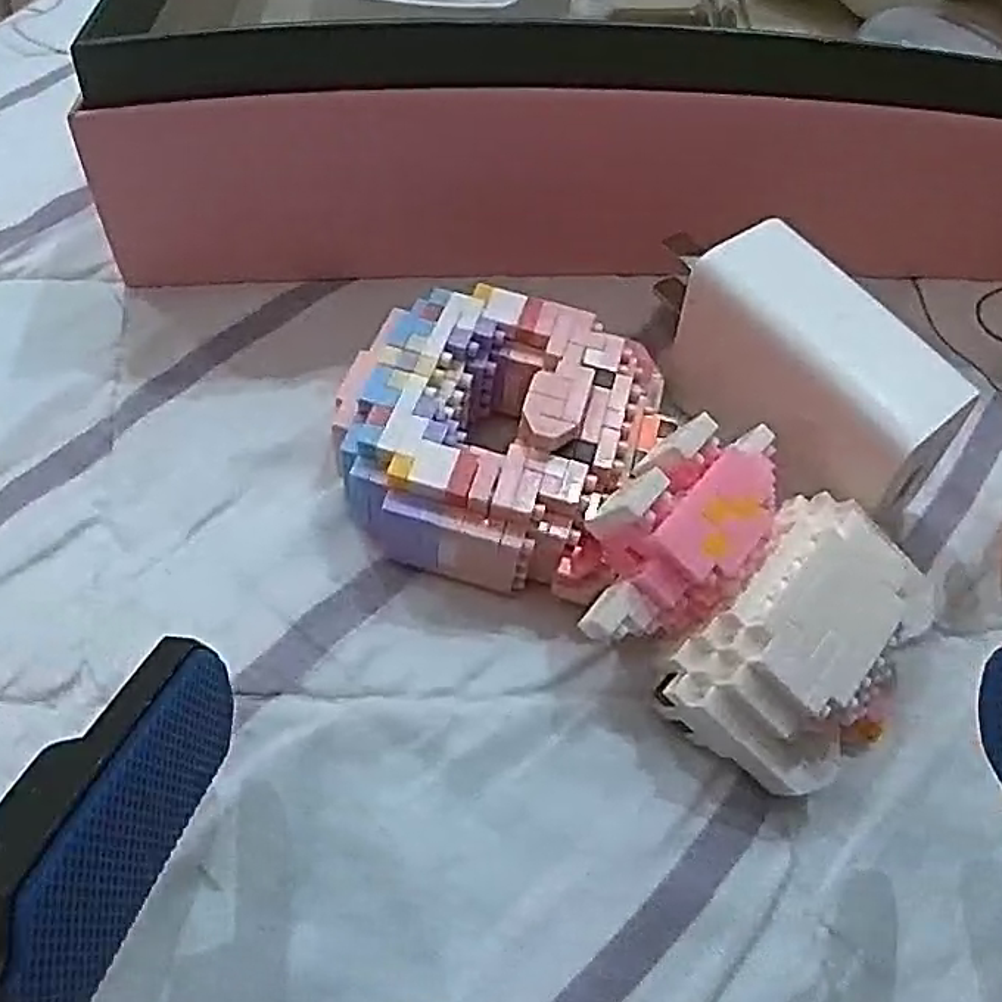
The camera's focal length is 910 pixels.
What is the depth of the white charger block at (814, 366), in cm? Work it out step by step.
True span ≈ 2.7 cm
Edges: (767, 423), (873, 298)
Apparent span = sqrt((873 - 767)^2 + (423 - 298)^2) = 164 px
Distance = focal length * true span / apparent span = 910 * 2.7 / 164 = 15.0 cm
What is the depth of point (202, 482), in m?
0.149
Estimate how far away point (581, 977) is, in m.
0.106
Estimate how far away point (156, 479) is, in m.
0.148
